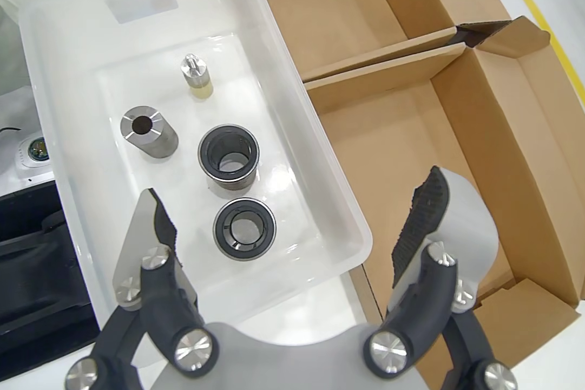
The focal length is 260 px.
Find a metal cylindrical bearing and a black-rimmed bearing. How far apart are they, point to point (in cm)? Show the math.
Metal cylindrical bearing: pixel (144, 127), depth: about 24.2 cm
Black-rimmed bearing: pixel (245, 226), depth: about 23.7 cm
Offset in the image plane: about 13.3 cm
Depth offset = 24.2 - 23.7 = 0.5 cm
Total distance = sqrt(offset in the image plane^2 + depth offset^2) = sqrt(13.3^2 + 0.5^2) = 13.3 cm
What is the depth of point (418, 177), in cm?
32.1
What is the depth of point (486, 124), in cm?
30.2
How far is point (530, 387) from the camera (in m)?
0.308
